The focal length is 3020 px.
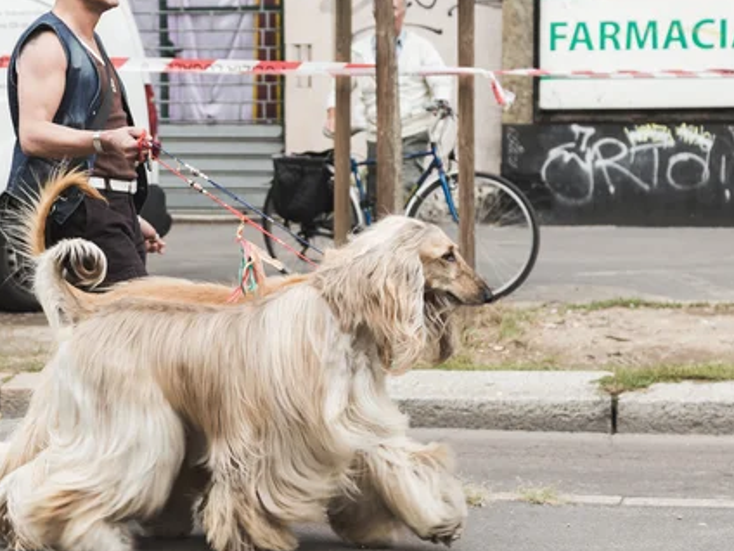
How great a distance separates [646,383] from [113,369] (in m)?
4.95

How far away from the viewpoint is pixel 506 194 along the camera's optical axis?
17.5 m

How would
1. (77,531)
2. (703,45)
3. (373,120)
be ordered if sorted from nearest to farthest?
(77,531) < (373,120) < (703,45)

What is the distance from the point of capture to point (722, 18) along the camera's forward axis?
77.9 ft

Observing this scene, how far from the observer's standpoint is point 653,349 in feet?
47.3

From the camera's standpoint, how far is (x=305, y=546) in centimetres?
915

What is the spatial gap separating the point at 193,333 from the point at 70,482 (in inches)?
21.2

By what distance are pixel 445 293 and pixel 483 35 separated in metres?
16.4

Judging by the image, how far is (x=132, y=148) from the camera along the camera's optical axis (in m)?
9.05

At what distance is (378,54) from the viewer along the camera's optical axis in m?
15.2

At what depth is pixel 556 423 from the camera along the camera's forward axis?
12767 millimetres

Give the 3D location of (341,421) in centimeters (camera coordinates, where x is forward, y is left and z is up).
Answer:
(835, 7, -40)

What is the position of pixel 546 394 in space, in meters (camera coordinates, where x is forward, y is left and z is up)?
(12.87, -0.76, -0.50)

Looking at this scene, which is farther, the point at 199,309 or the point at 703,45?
the point at 703,45

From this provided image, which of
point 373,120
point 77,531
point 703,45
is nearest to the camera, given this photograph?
point 77,531

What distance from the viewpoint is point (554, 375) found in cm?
1335

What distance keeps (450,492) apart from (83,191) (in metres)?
1.53

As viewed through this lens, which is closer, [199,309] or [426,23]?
[199,309]

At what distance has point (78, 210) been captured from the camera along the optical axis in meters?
9.43

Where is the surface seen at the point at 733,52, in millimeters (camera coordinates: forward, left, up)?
(23812, -2881, 1750)

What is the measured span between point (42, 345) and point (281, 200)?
9.54 feet

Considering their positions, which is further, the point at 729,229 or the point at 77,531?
the point at 729,229

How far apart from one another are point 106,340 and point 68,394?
189 millimetres
